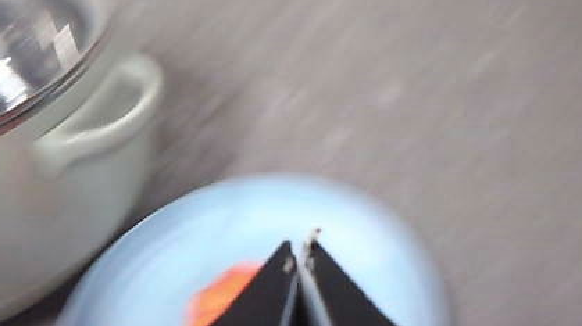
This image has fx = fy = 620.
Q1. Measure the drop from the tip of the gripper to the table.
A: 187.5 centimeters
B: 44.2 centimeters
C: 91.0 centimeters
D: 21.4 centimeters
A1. D

